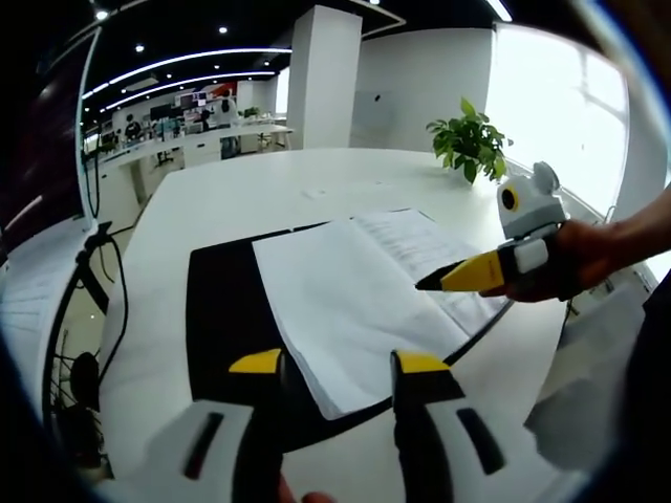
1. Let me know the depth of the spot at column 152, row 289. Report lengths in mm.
about 236 mm
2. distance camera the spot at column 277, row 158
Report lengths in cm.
about 84.4 cm
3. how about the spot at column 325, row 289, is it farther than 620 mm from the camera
no
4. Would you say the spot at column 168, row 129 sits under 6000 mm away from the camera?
yes
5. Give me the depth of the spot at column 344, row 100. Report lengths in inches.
about 96.9 in
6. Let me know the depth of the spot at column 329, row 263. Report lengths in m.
about 0.317 m
